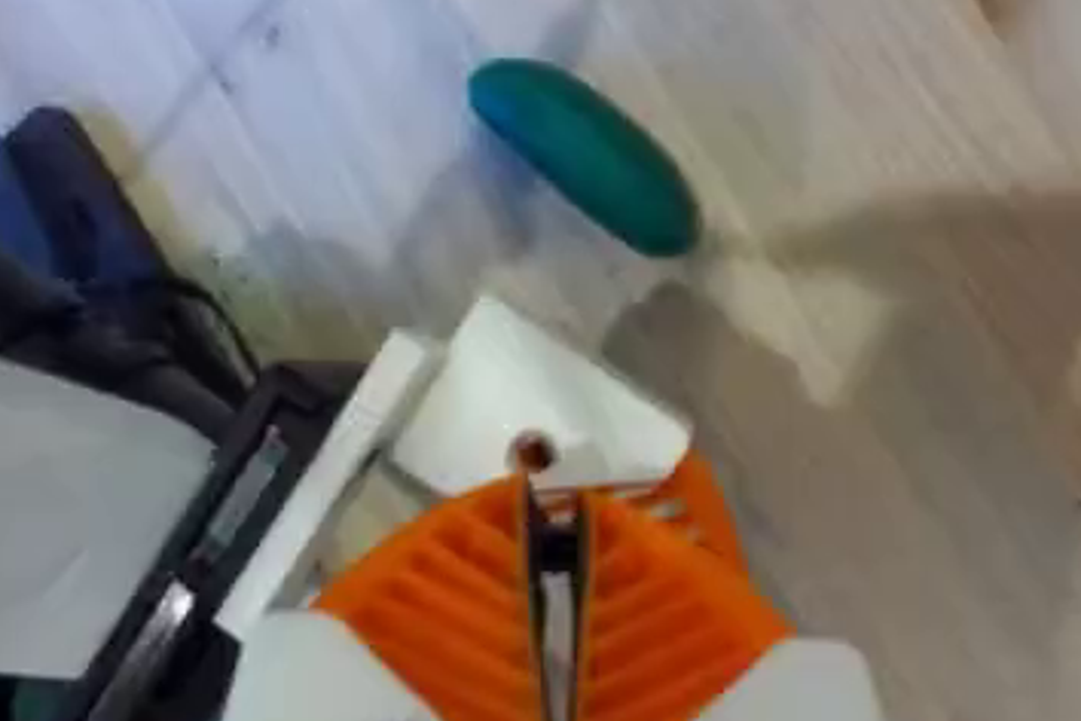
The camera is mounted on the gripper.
1. Not the length, the width: how wide is the dark green oblong toy vegetable in m? Leave out the unit.
0.031
2. Give the true size of the dark green oblong toy vegetable along its longest axis. Measure in m. Leave out the unit.
0.091
3. How far does the camera sit from the dark green oblong toy vegetable in m? Leave out the unit.
0.356
